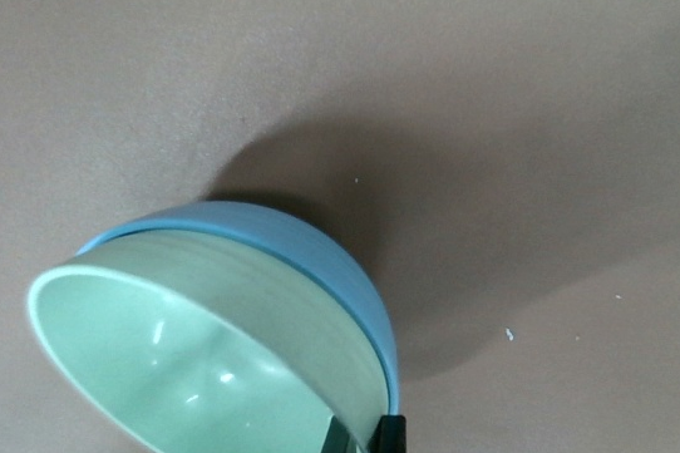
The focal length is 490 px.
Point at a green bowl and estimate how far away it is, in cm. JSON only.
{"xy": [202, 341], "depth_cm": 20.4}
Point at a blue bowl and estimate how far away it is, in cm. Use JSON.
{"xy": [259, 226], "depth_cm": 15.1}
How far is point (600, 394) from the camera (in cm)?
22.8
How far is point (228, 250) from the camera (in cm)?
13.8
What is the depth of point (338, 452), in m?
0.134
